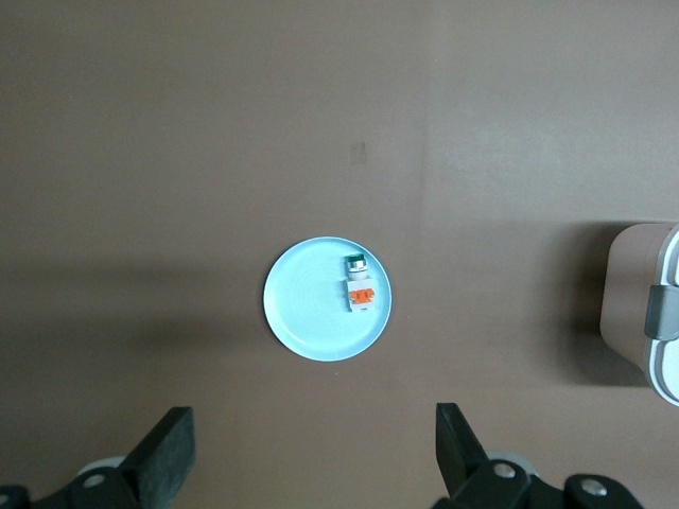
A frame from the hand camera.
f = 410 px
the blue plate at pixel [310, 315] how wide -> ~18.5 centimetres.
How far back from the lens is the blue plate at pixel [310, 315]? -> ~60.9 centimetres.
